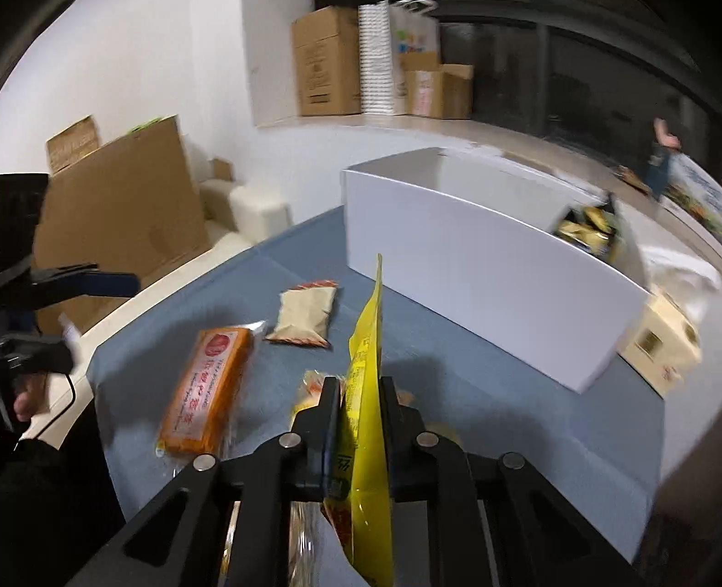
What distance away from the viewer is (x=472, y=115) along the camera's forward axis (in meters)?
0.79

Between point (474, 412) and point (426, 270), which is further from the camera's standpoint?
point (426, 270)

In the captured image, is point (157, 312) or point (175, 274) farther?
point (175, 274)

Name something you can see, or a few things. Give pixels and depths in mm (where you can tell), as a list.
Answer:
- yellow snack packet (368,345): 120 mm
- small tan box (663,345)

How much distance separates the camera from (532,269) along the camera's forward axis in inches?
6.85

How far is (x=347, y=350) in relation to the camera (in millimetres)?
237

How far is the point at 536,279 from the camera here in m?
0.18

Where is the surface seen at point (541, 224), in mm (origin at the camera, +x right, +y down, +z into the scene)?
(242, -97, 316)

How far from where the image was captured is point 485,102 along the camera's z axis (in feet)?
2.40

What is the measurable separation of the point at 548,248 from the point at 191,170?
146.5cm

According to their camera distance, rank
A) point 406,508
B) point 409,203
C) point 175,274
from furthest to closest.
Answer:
1. point 175,274
2. point 409,203
3. point 406,508

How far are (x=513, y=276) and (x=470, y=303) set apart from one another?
5.2cm

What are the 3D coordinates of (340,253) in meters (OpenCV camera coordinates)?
(-0.026, -0.050, 0.353)

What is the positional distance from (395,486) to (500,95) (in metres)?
1.05

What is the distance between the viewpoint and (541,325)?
189mm

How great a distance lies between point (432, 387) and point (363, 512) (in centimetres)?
15.9

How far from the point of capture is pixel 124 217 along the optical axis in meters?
0.58

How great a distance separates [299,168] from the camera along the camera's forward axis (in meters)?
0.71
